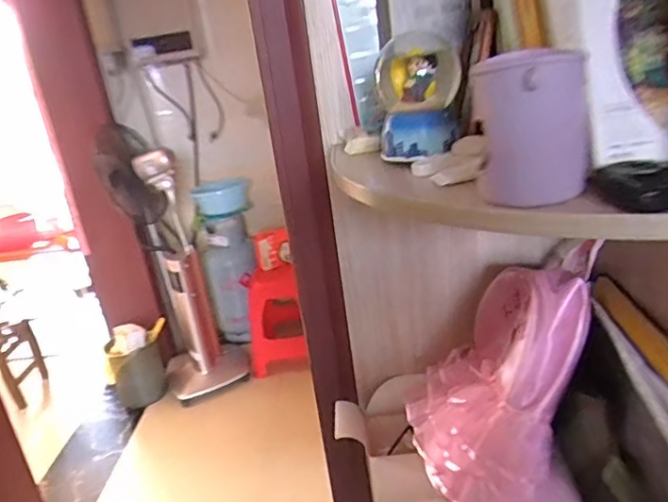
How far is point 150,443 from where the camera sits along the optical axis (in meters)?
2.113

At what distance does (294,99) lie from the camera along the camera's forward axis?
80.6 cm

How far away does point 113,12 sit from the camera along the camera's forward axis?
2.291 m

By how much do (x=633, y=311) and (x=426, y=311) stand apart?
316 mm

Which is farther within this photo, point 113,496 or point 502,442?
point 113,496

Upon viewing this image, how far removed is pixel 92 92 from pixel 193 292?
2.912 feet

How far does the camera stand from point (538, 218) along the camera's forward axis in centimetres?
43.1

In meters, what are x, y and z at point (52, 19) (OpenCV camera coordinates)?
(-1.017, -0.836, 2.015)

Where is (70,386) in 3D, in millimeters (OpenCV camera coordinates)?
(-1240, 637, 2626)

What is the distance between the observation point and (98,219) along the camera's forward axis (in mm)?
2337

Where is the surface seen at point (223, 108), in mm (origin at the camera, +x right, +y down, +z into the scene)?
(-487, -623, 2450)

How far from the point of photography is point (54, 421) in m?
2.429

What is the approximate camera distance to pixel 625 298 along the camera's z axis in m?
0.704

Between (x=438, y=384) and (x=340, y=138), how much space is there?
39.7 cm

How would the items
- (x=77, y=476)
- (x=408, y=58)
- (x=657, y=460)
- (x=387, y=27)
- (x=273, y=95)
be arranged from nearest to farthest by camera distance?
(x=657, y=460)
(x=408, y=58)
(x=387, y=27)
(x=273, y=95)
(x=77, y=476)

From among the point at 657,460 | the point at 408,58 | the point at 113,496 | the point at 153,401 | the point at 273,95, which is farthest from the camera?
the point at 153,401

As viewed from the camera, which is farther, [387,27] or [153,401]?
[153,401]

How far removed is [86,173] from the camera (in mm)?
2212

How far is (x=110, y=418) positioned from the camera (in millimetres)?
2402

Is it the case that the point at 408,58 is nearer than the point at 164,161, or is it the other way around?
the point at 408,58

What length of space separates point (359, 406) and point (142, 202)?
163.8 centimetres

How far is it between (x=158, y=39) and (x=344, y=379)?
1922mm

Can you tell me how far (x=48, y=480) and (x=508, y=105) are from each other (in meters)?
2.339
